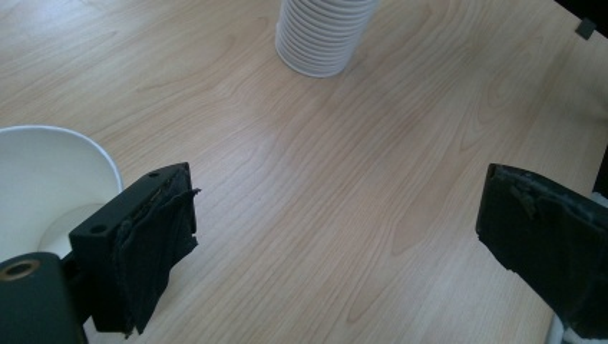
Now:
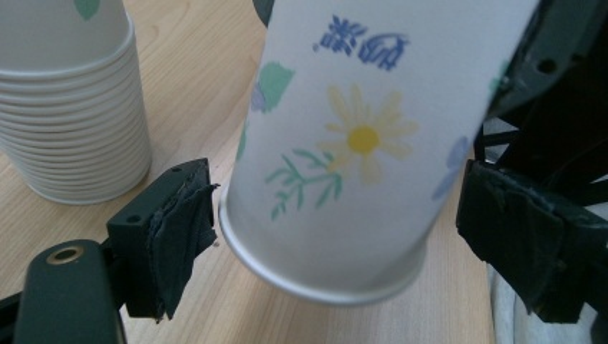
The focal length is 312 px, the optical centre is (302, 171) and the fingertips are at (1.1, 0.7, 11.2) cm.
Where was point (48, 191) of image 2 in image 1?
[286, 55]
